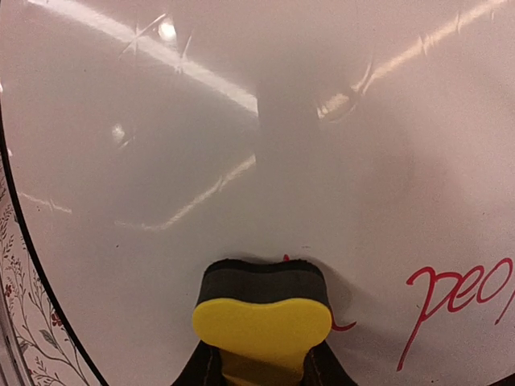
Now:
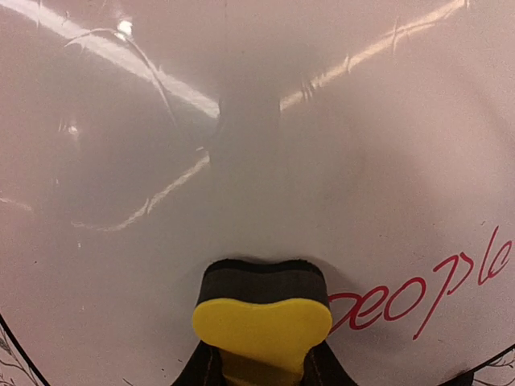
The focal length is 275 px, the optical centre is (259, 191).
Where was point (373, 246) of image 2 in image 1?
[477, 223]
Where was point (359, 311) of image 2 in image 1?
[458, 291]
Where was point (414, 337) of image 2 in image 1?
[496, 321]
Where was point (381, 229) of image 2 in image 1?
[484, 206]
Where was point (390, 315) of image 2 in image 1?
[482, 296]
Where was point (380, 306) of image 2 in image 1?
[475, 286]
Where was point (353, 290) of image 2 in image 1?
[456, 269]
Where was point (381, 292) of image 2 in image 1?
[478, 271]
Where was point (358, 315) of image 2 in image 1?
[456, 296]
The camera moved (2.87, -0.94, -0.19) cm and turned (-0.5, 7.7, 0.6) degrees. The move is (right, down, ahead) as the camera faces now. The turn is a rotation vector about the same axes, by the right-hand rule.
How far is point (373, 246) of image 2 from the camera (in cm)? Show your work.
Match in image 1: (477, 223)
Lens distortion: too large to triangulate
Depth by eye ≈ 9.1 cm
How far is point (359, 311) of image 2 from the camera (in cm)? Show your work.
Match in image 1: (458, 291)
Lens distortion: too large to triangulate
Depth by eye ≈ 9.9 cm
